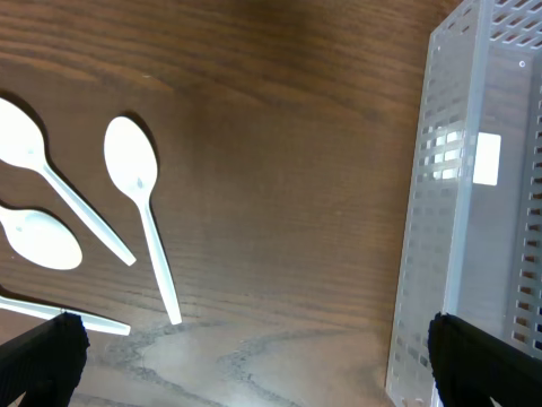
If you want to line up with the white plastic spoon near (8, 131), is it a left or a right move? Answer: left
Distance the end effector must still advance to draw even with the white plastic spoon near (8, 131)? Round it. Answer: around 20 centimetres
